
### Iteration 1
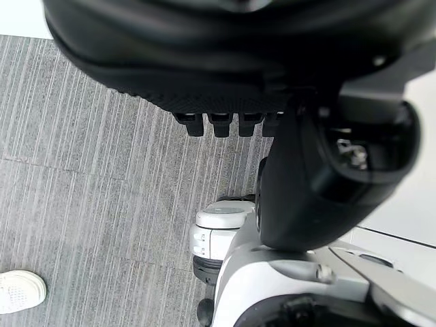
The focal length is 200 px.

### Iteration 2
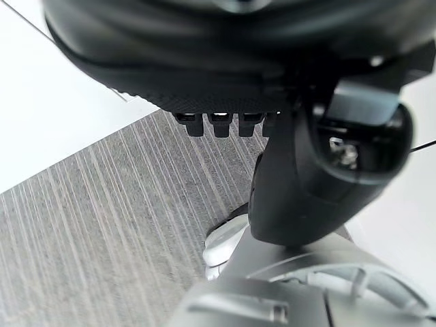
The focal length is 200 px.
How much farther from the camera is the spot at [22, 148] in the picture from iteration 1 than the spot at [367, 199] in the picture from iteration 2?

58.1 cm

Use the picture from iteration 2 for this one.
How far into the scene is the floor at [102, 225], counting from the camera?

61.7 cm

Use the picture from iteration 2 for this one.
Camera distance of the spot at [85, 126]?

60.3 cm

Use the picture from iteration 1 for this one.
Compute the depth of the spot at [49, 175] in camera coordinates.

63.0 cm

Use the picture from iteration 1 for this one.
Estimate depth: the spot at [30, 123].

63.6 cm

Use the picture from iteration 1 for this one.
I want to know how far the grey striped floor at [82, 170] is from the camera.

63.0 cm

